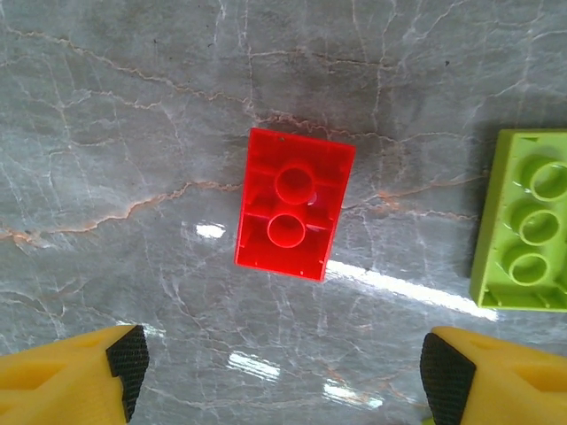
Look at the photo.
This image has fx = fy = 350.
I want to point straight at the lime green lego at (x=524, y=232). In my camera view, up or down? up
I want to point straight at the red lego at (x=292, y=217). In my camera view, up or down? up
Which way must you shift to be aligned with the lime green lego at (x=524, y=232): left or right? right
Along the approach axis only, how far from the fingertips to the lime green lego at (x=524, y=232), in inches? 1.4in
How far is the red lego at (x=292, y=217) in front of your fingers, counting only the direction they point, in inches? 1.5in
